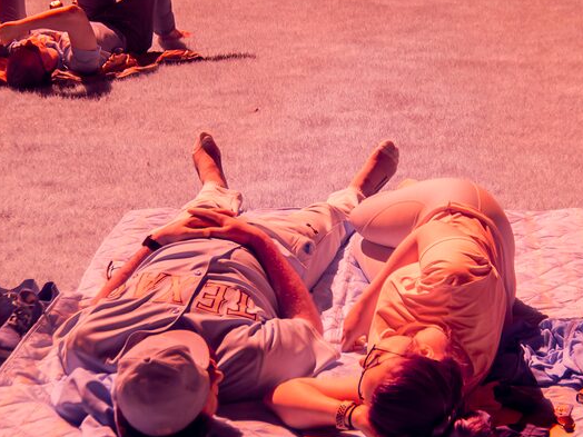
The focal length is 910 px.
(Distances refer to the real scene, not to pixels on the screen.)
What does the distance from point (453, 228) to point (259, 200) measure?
55.9 inches

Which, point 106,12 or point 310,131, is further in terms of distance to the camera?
point 106,12

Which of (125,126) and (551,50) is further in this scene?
(551,50)

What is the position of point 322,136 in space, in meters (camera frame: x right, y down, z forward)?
(0.16, -0.42, 4.63)

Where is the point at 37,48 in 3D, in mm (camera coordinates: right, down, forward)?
(-1457, -975, 5234)

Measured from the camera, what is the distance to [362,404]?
91.5 inches

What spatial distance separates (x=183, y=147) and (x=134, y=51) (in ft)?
5.15

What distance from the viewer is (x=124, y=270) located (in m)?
2.86

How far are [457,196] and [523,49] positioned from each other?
360 cm

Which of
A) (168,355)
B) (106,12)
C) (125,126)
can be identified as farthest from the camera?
(106,12)

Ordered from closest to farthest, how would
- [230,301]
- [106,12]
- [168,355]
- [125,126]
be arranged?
1. [168,355]
2. [230,301]
3. [125,126]
4. [106,12]

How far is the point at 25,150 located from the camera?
4.52 metres

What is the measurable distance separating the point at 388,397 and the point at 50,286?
1408 millimetres

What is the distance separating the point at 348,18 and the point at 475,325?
4897 mm

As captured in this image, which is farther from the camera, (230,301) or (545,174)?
(545,174)

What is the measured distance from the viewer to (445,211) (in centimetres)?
274

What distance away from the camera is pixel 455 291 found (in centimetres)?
237

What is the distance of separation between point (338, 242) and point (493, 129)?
1631 millimetres

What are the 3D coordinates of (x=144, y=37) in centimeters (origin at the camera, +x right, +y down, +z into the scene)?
(-95, -117, 588)

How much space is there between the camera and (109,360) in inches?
96.2

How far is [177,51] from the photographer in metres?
5.90

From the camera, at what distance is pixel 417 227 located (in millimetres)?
2817

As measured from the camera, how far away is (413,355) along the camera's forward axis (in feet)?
7.18
